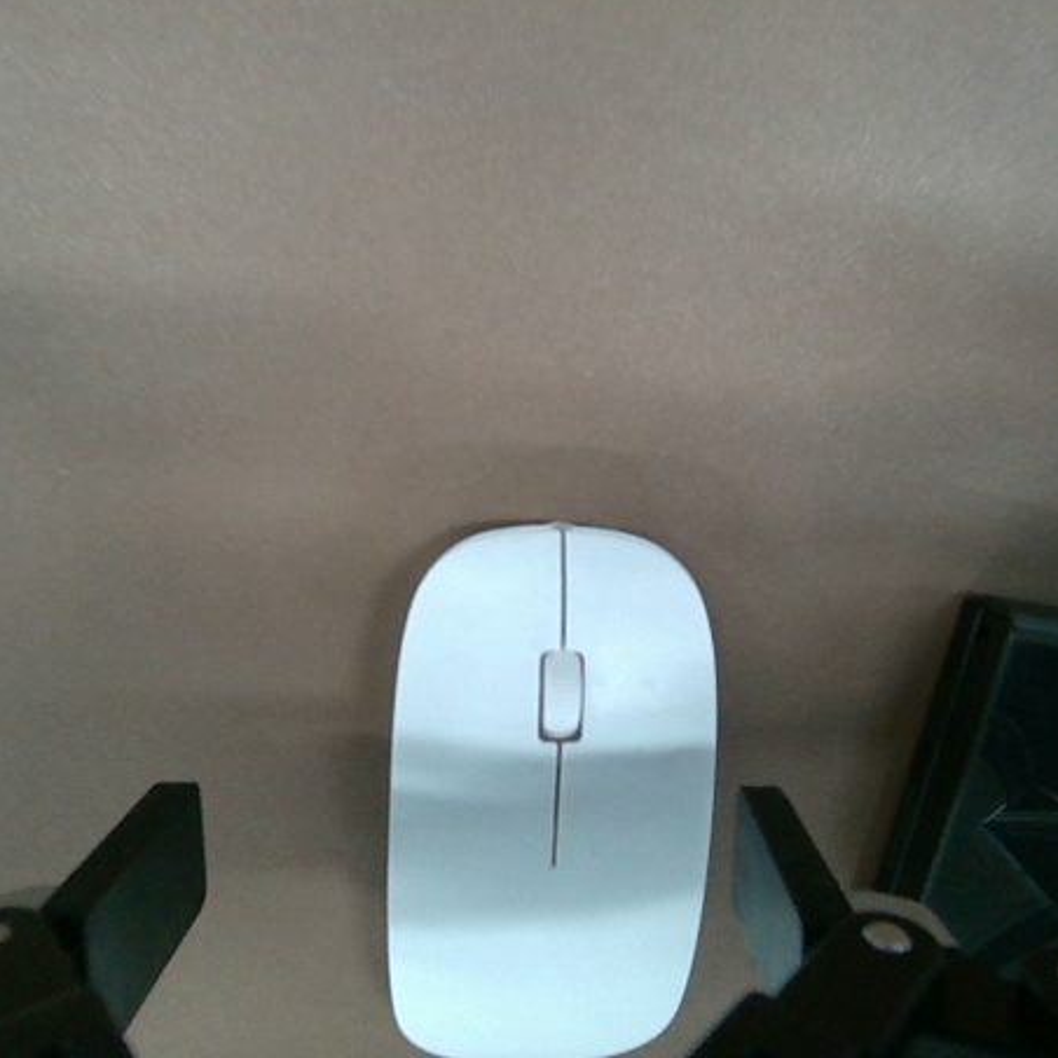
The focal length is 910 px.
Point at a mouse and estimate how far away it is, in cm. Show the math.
Position in the image: (553, 747)
Edge pixels: (392, 787), (712, 797)
Size in pixels = sqrt((712 - 392)**2 + (797 - 787)**2) = 320 px
Real size ~ 5.6 cm
Distance from the camera = focal length * real size / size in pixels = 910 * 5.6 / 320 = 15.9 cm
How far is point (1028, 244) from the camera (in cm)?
16.4
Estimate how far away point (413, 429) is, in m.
0.164
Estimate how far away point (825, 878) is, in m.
0.125
